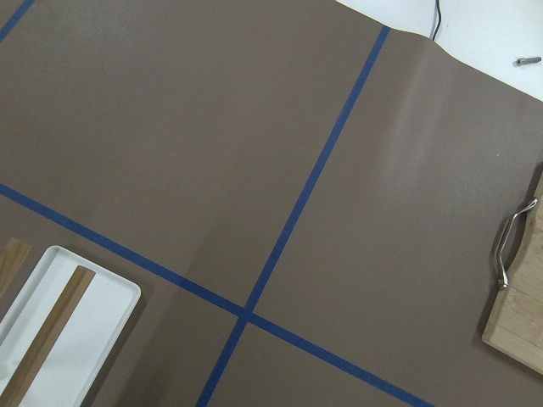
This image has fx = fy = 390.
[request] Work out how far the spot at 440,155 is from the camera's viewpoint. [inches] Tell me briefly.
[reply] Depth: 18.6 inches.
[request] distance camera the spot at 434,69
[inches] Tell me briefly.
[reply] 19.6 inches from the camera.
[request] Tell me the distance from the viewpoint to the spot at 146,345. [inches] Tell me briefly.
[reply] It's roughly 15.6 inches from the lens.
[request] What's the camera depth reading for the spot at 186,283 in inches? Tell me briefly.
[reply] It's 16.3 inches away.
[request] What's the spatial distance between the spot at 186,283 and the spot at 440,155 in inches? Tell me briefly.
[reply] Best guess: 13.0 inches.
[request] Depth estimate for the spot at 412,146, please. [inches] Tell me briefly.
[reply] Roughly 18.6 inches from the viewpoint.
